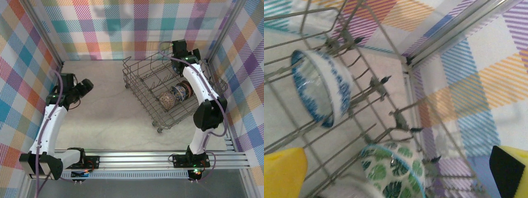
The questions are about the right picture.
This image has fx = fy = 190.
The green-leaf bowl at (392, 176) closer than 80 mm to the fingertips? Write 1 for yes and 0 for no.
0
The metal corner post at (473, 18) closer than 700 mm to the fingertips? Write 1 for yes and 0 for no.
1
